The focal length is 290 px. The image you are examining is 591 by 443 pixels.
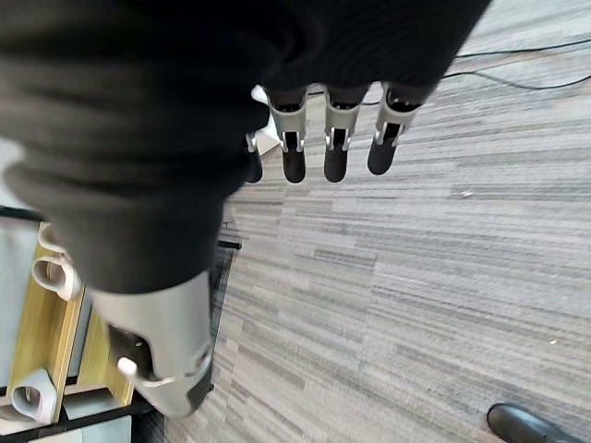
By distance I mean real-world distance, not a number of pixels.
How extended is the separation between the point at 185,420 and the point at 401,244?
102.9cm

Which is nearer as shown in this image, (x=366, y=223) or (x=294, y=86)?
(x=294, y=86)

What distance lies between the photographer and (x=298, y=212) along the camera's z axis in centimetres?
89.9

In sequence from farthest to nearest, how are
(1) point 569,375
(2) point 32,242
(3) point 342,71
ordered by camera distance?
(2) point 32,242, (1) point 569,375, (3) point 342,71

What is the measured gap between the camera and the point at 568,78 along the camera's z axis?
520mm

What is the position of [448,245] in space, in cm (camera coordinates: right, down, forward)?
(34.9, 1.9, 60.5)

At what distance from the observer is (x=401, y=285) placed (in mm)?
653

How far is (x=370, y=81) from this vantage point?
0.229 feet

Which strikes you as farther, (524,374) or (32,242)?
(32,242)

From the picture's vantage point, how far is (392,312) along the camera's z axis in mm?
656

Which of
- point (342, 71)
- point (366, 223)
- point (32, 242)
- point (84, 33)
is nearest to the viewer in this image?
point (84, 33)

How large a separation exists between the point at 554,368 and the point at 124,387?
103.2cm

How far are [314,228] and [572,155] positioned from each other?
554mm

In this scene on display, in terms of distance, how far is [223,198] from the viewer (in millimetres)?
59

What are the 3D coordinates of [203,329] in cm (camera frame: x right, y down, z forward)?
(-1.9, 2.2, 6.9)

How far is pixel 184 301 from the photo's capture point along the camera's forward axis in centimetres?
6.1

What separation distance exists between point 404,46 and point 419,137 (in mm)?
721

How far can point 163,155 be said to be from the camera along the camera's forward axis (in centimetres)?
4.5

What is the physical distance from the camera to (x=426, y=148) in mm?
669

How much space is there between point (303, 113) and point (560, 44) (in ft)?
2.39

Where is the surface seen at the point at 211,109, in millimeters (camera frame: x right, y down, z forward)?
(-11, -20, 46)

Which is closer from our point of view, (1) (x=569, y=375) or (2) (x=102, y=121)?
(2) (x=102, y=121)

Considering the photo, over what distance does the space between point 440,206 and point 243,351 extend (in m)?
0.73
